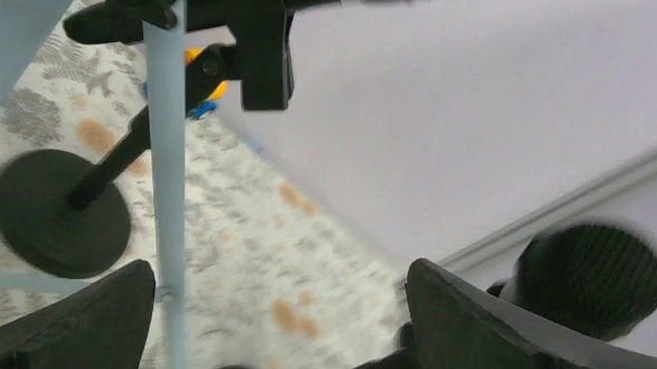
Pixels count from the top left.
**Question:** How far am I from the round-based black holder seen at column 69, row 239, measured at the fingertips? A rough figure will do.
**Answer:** Around 26 centimeters.

